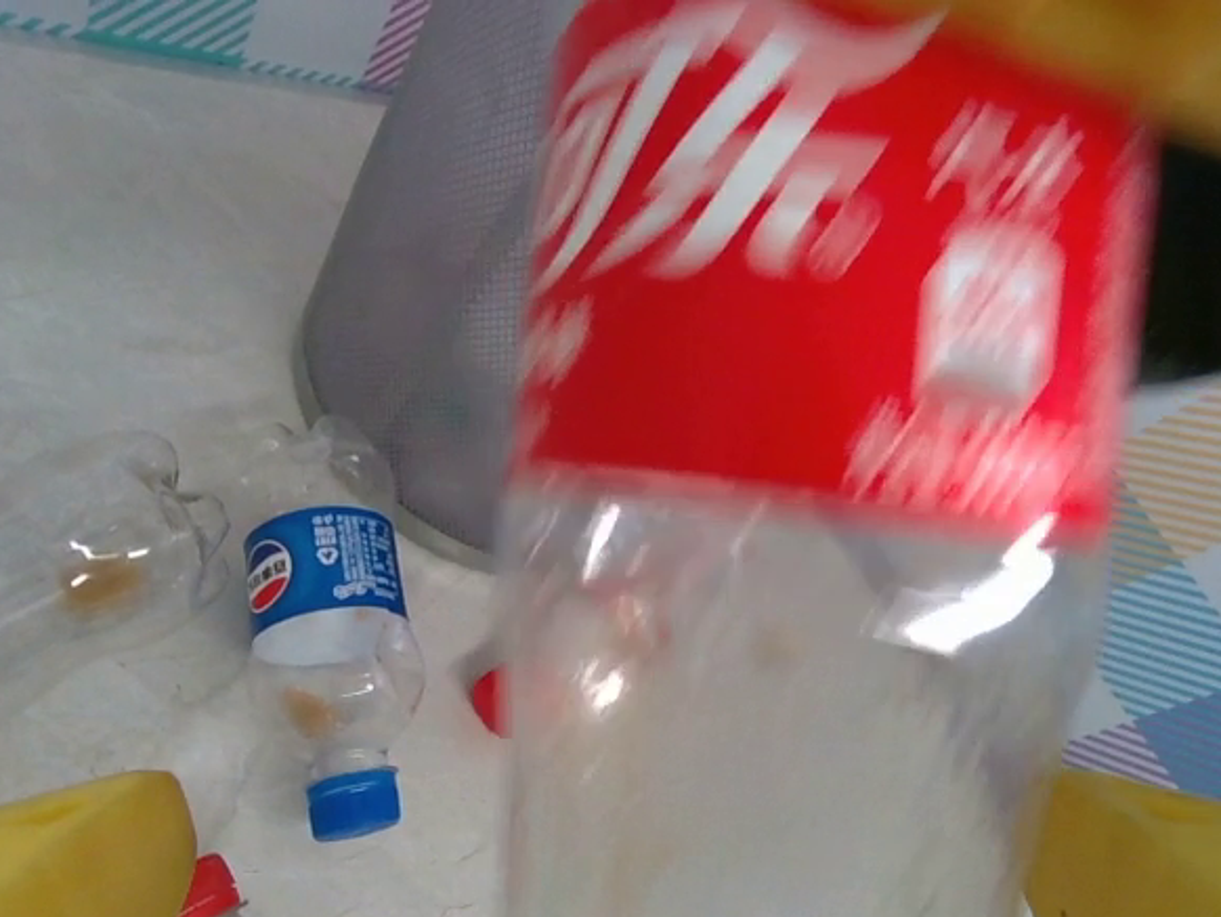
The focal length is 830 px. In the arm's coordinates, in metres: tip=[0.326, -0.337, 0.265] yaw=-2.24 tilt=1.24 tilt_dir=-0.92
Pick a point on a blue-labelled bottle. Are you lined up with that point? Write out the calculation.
Blue-labelled bottle: pixel (324, 607)
Spot straight below the gripper: below the picture
Error right in the picture ≈ 0.008 m
Error up in the picture ≈ 0.126 m
Picture right, in the arm's axes = (cos(yaw), sin(yaw)) = (cos(-2.24), sin(-2.24)) = (-0.620, -0.784)
Picture up, in the arm's axes = (-sin(yaw), cos(yaw)) = (0.784, -0.620)
Move = error right × picture right + error up × picture up = 0.008 × (-0.620, -0.784) + 0.126 × (0.784, -0.620) = (0.094, -0.084) m
Goal = tip + move = (0.326, -0.337) + (0.094, -0.084) = (0.420, -0.421) m
Length of the move = √(0.094² + (-0.084)²) = 0.126 m
Lined up (within 0.02 m)? 0.126 ≥ 0.02, so no
